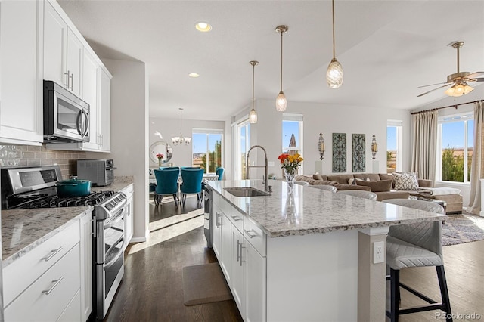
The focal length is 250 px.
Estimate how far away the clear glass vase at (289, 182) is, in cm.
249.6
